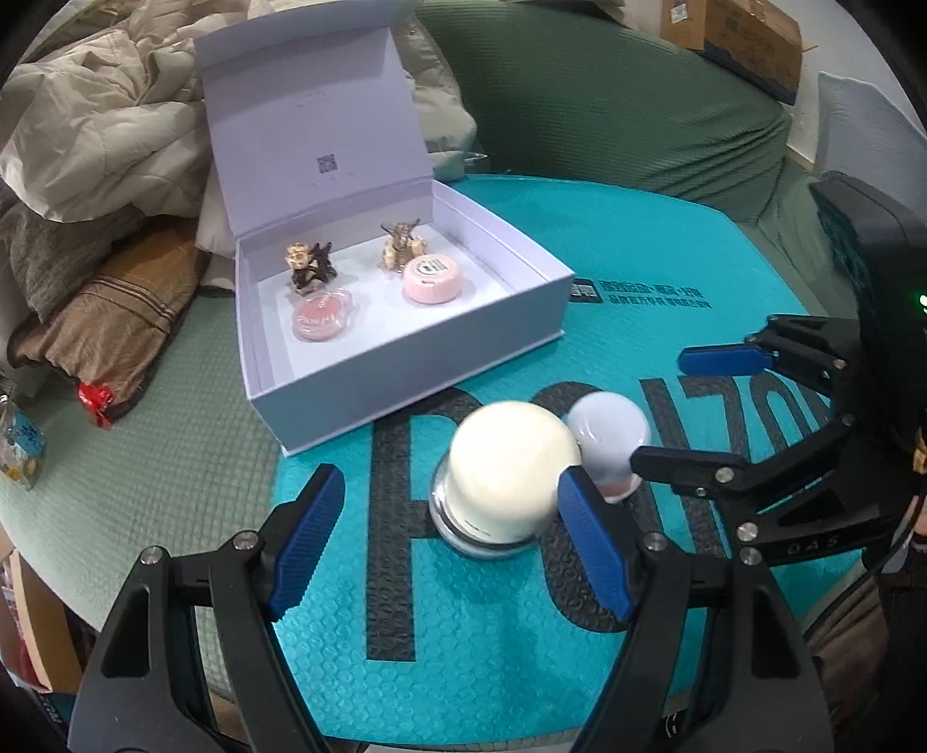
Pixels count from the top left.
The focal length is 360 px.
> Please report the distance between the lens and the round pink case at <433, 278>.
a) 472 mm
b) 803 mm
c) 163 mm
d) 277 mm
d)
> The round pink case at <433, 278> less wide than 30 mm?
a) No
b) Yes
a)
